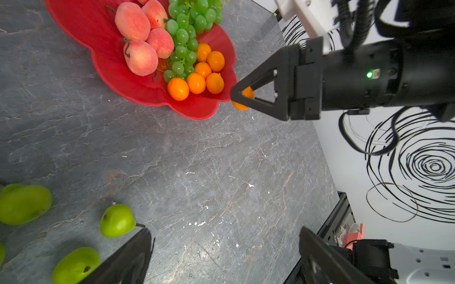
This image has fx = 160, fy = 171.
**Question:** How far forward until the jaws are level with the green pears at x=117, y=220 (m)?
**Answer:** Still 0.049 m.

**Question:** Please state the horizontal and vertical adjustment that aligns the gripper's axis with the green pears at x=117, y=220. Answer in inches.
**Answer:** It's 4.3 in left and 2.0 in down in the gripper's frame.

